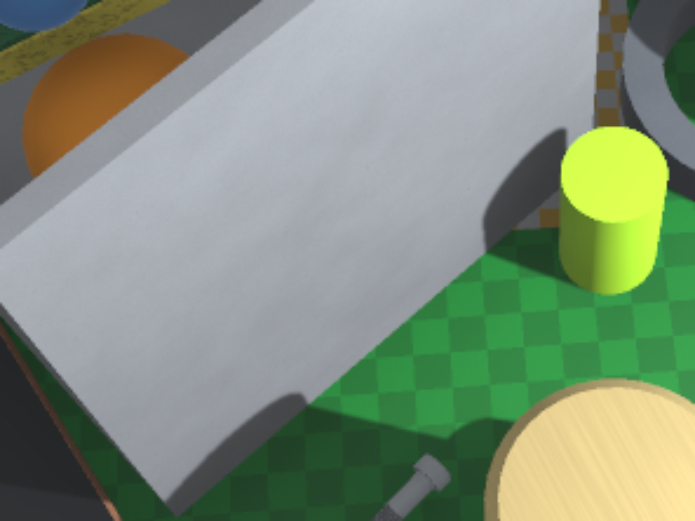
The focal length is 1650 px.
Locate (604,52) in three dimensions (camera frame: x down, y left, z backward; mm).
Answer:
(-80, -99, -631)

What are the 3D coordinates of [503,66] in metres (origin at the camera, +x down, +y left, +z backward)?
(-0.059, -0.047, -0.498)

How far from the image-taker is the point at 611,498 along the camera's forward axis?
0.451 m

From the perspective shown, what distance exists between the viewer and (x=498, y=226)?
23.39 inches

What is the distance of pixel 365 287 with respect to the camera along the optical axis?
1.792 feet

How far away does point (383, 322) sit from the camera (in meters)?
0.582

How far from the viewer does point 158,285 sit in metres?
0.443

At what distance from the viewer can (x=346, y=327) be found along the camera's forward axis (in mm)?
560

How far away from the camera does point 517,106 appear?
20.75 inches

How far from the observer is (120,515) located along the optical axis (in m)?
0.580

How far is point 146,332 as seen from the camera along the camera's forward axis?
0.458 metres
